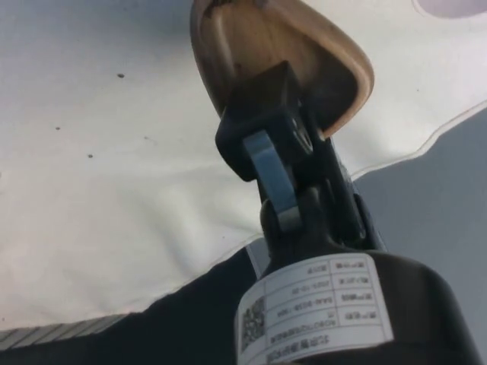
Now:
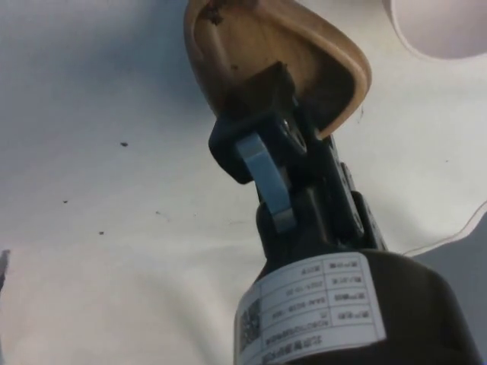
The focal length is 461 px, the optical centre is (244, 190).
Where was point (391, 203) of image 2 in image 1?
[362, 127]
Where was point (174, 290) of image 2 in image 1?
[155, 204]
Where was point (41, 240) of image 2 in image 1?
[32, 163]
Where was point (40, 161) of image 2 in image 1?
[36, 92]
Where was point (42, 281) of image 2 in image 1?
[30, 199]
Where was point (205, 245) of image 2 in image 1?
[188, 166]
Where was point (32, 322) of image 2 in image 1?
[19, 234]
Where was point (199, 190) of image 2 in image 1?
[188, 118]
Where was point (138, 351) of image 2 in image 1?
[116, 255]
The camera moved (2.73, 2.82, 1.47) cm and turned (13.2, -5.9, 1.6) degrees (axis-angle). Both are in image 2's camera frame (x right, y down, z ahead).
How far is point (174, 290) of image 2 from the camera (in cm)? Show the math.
Match in image 1: (155, 204)
Lens distortion: small
Without the rotation = (155, 204) rotated by (-13.2, 5.9, -1.6) degrees = (203, 314)
Shift in x = 203 - 174 = 29 px
Pixels from centre = 203 - 244 = -41 px
Depth = (focal length · move right - pixels from centre · move ahead) / shift = (461 · 2.73 - (-41) · 1.47) / 29 = (1258.53 - (-60.27)) / 29 = 1318.8 / 29 = 45.5 cm
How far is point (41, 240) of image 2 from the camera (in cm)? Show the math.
Match in image 1: (32, 163)
Lens distortion: small
Without the rotation = (32, 163) rotated by (-13.2, 5.9, -1.6) degrees = (86, 274)
Shift in x = 86 - 41 = 45 px
Pixels from centre = 86 - 244 = -158 px
Depth = (focal length · move right - pixels from centre · move ahead) / shift = (461 · 2.73 - (-158) · 1.47) / 45 = (1258.53 - (-232.26)) / 45 = 1490.79 / 45 = 33.1 cm
